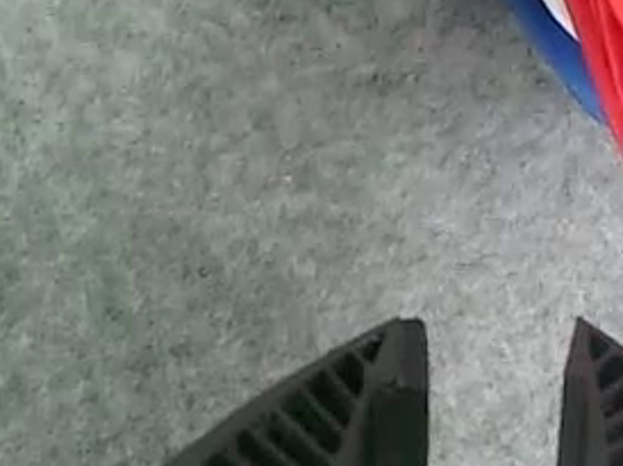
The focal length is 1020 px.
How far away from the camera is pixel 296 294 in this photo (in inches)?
9.80

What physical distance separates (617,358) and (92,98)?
15.2cm

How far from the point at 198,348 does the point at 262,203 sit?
3.6 cm

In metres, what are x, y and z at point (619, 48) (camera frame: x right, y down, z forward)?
(0.059, -0.036, 0.191)

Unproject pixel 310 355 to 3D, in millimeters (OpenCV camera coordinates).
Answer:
(0, 29, 250)

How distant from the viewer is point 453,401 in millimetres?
255

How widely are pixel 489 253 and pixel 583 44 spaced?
0.228 feet

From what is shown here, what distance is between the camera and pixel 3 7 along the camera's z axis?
23.7 cm

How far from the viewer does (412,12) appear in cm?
24.9

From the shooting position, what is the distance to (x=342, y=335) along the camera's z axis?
0.251m

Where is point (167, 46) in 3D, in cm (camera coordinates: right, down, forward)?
(-3.2, -4.3, 24.2)

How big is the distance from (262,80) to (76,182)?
0.047 meters

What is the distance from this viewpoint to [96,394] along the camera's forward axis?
239 millimetres

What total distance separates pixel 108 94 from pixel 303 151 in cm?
4.5

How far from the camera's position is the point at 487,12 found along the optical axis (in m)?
0.252

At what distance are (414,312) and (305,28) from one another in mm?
74

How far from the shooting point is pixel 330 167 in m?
0.249

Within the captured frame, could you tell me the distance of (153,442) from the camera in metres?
0.241
